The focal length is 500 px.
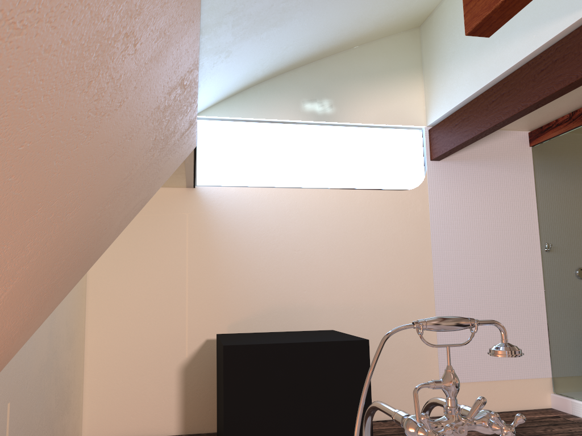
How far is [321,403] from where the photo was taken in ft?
9.69

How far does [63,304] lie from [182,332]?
1.02m

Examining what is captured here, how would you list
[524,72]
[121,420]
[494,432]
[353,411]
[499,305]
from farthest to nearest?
1. [499,305]
2. [121,420]
3. [524,72]
4. [353,411]
5. [494,432]

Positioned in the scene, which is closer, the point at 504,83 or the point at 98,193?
the point at 98,193

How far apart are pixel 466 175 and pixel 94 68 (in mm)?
4305

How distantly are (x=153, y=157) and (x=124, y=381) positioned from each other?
9.78 feet

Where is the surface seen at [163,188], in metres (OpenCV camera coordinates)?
(-1.01, -0.40, 4.01)

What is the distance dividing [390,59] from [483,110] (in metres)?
1.26

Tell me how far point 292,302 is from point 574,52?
2.56 metres

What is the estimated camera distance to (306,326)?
410cm

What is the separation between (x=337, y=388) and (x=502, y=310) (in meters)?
2.18

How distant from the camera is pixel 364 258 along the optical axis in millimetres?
4256

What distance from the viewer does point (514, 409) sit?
4382 mm

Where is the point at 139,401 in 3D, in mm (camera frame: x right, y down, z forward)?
(-1146, 1239, 3811)

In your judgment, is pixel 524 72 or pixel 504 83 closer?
pixel 524 72

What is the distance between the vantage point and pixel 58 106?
0.66m

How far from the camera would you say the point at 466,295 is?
4.39m

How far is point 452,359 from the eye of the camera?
4.31 m

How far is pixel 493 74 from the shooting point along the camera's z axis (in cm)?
356

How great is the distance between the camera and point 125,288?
386 centimetres

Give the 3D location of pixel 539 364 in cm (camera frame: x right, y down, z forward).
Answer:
(220, 112, 446)

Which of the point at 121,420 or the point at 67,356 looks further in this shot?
the point at 121,420

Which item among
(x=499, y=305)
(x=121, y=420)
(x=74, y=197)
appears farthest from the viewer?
(x=499, y=305)
